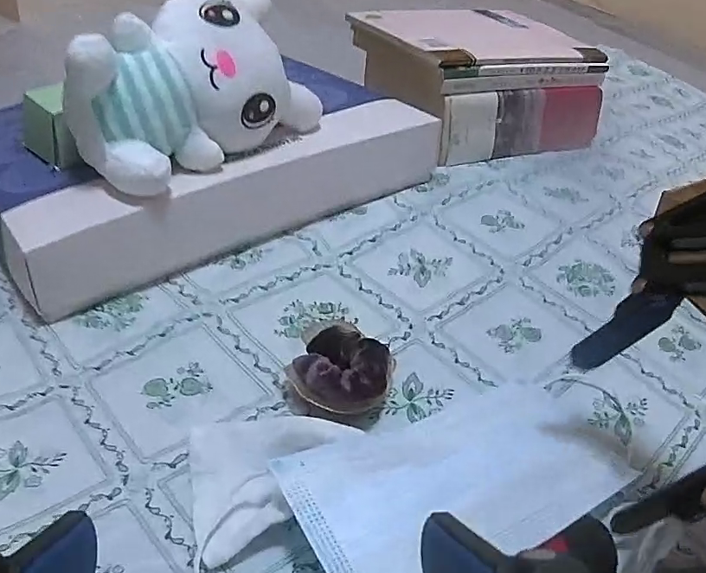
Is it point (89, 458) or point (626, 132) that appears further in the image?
point (626, 132)

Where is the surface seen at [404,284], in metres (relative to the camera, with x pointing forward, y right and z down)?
(0.445, 0.035, -0.002)

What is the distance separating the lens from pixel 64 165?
0.426m

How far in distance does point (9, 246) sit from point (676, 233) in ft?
1.238

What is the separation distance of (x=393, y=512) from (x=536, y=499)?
0.242 feet

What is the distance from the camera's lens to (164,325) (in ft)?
1.267

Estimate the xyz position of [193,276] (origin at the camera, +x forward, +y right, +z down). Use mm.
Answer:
(431, -108, -7)

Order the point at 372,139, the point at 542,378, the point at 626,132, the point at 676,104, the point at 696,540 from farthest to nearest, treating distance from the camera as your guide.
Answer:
1. the point at 676,104
2. the point at 626,132
3. the point at 372,139
4. the point at 542,378
5. the point at 696,540

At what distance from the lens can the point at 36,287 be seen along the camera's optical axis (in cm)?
36.1

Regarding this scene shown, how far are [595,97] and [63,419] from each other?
618 mm

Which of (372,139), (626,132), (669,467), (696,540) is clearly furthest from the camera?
(626,132)

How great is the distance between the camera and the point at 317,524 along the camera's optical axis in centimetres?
25.6

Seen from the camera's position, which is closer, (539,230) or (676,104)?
(539,230)

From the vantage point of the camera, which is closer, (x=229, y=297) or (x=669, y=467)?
(x=669, y=467)

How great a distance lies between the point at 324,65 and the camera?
81.6 centimetres

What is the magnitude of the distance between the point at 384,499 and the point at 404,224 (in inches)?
10.47

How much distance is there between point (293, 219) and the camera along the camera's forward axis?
1.572ft

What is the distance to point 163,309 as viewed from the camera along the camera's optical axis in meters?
0.398

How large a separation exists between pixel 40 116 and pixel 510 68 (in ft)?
1.374

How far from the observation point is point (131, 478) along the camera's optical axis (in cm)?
29.6

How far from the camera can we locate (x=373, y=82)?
26.43 inches

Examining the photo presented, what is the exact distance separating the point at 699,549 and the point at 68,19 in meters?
1.181

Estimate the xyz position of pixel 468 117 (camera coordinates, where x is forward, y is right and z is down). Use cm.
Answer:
(59.3, 11.1, -16.0)
